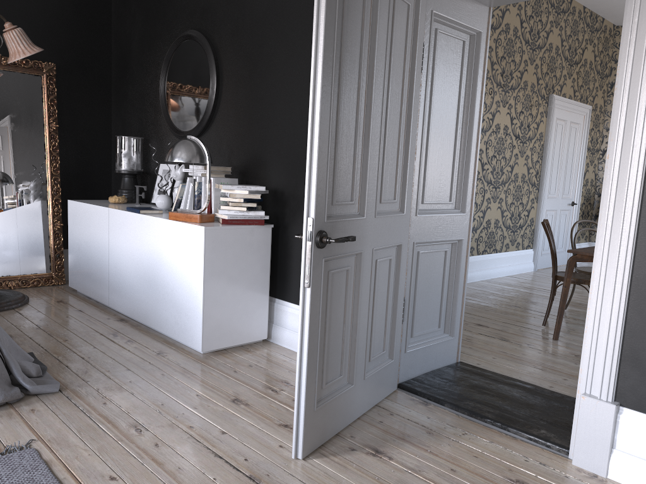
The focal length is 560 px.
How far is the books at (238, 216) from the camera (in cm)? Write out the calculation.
Edges: (215, 216), (264, 215)
True size ≈ 34.9 cm
Size in pixels = √((264 - 215)² + (216 - 215)²) = 49 px
Distance = focal length × true size / size in pixels = 560 × 34.9 / 49 = 398.9 cm
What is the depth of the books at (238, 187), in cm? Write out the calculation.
Edges: (217, 187), (265, 189)
True size ≈ 34.4 cm
Size in pixels = √((265 - 217)² + (189 - 187)²) = 48 px
Distance = focal length × true size / size in pixels = 560 × 34.4 / 48 = 401.3 cm
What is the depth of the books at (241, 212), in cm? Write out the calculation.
Edges: (217, 212), (264, 213)
True size ≈ 33.5 cm
Size in pixels = √((264 - 217)² + (213 - 212)²) = 47 px
Distance = focal length × true size / size in pixels = 560 × 33.5 / 47 = 399.1 cm
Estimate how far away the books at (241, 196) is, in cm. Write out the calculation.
Edges: (225, 194), (260, 195)
True size ≈ 25.3 cm
Size in pixels = √((260 - 225)² + (195 - 194)²) = 35 px
Distance = focal length × true size / size in pixels = 560 × 25.3 / 35 = 404.8 cm
